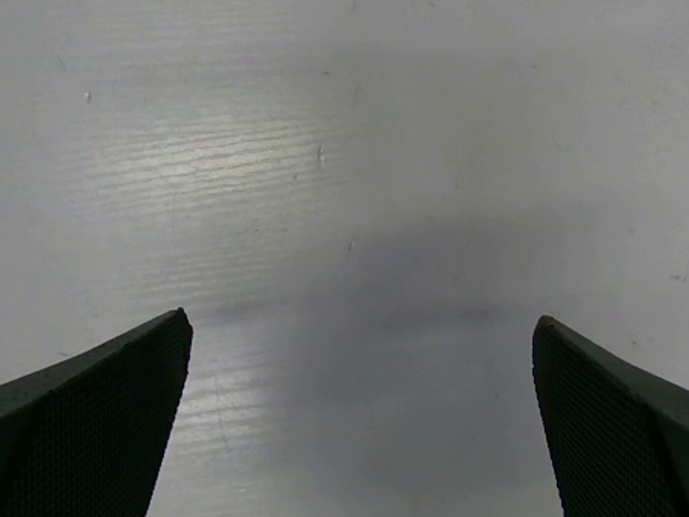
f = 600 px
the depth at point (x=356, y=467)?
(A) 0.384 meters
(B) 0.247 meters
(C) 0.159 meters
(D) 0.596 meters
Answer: (B) 0.247 meters
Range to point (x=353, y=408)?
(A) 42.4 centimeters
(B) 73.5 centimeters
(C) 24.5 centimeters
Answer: (C) 24.5 centimeters
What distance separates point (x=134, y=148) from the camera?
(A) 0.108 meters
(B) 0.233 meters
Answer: (B) 0.233 meters
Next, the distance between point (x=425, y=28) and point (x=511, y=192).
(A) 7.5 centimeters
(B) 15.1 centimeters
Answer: (A) 7.5 centimeters
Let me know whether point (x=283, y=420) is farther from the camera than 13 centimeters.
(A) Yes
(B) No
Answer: (A) Yes
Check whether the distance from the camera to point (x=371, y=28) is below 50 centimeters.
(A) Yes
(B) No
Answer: (A) Yes
